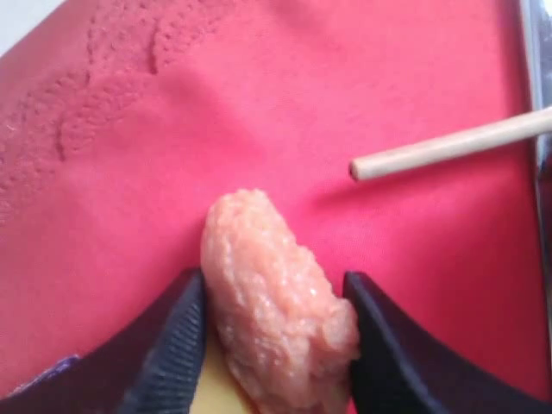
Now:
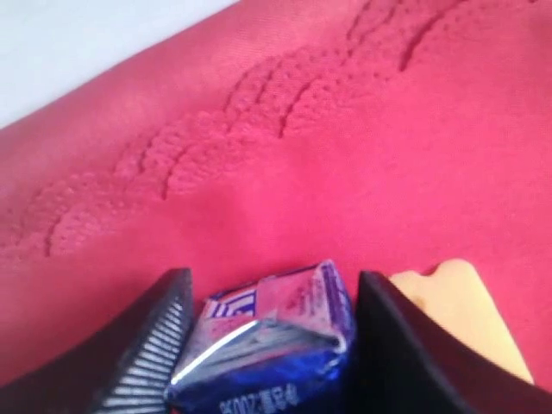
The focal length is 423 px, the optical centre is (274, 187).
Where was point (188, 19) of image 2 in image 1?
out of view
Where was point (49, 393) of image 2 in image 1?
on the gripper
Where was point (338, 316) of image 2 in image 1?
moved
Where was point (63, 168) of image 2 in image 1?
out of view
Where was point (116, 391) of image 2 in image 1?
on the gripper
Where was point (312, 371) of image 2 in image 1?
out of view
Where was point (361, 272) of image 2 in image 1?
on the gripper
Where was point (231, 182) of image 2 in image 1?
out of view
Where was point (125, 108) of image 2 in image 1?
out of view
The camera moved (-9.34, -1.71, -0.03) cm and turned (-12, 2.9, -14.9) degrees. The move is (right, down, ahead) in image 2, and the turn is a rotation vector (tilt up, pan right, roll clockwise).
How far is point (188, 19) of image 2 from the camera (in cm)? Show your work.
In image 1: out of view, so can't triangulate
Depth by eye ≈ 11.8 cm
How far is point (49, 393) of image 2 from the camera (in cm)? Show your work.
In image 1: it moves with the camera, so can't triangulate
Depth by eye ≈ 6.1 cm
